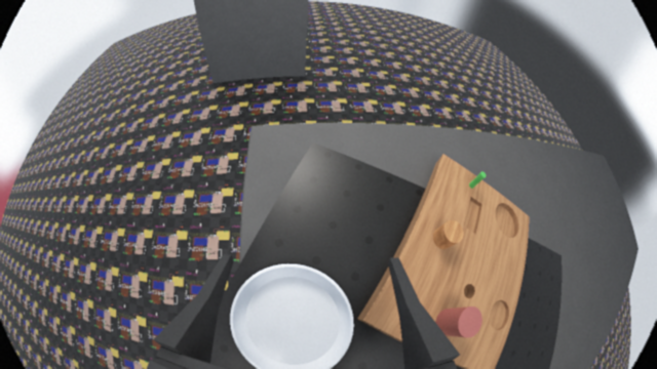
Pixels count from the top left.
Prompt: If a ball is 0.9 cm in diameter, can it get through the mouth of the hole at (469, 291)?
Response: Yes

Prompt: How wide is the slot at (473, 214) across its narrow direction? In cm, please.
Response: 1.9

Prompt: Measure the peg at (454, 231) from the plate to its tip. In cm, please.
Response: 2.1

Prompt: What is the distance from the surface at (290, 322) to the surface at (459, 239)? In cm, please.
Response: 17.0

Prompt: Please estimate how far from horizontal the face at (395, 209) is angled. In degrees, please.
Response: 0

